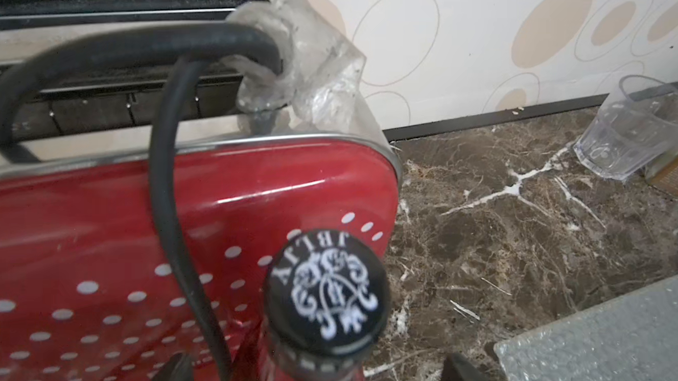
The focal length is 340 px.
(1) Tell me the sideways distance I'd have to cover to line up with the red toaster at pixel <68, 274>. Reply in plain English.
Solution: The off-center distance of the red toaster at pixel <68, 274> from the gripper centerline is 7.9 centimetres to the left.
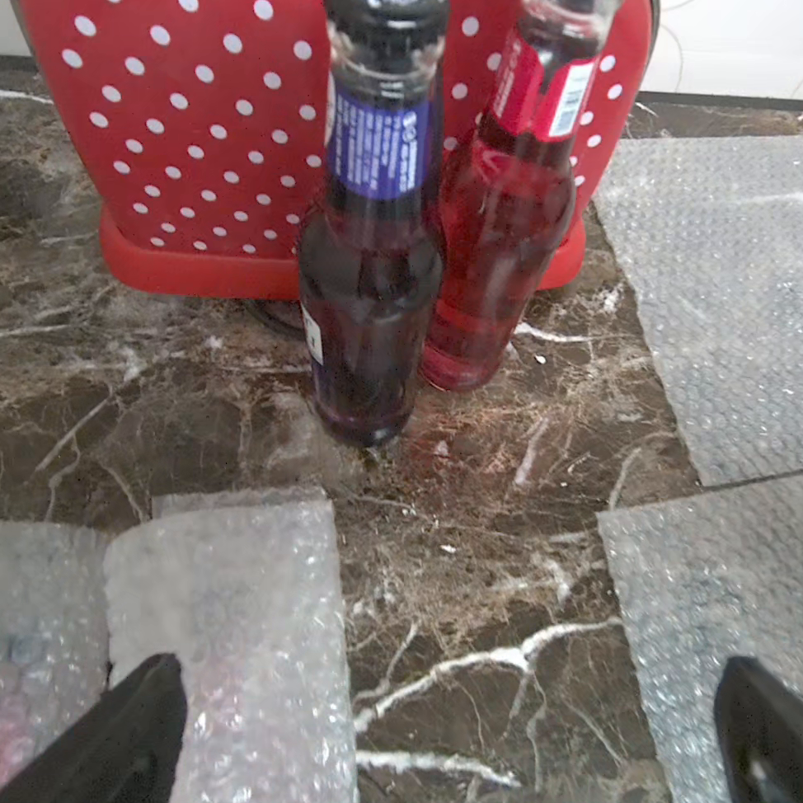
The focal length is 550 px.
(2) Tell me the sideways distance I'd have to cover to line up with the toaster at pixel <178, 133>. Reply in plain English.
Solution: The off-center distance of the toaster at pixel <178, 133> from the gripper centerline is 10.9 centimetres to the left.
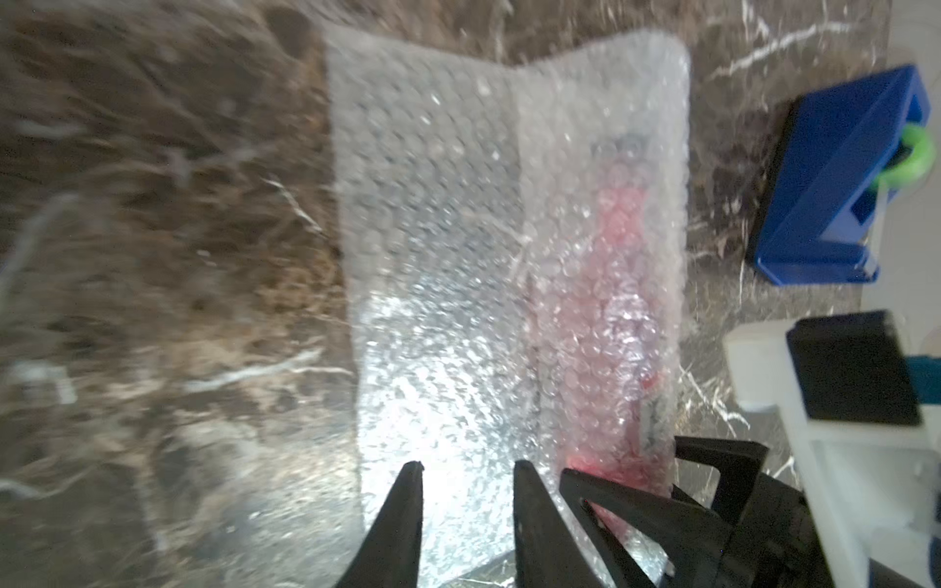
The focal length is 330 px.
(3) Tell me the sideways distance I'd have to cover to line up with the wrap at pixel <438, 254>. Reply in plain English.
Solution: The off-center distance of the wrap at pixel <438, 254> from the gripper centerline is 1.4 centimetres to the left.
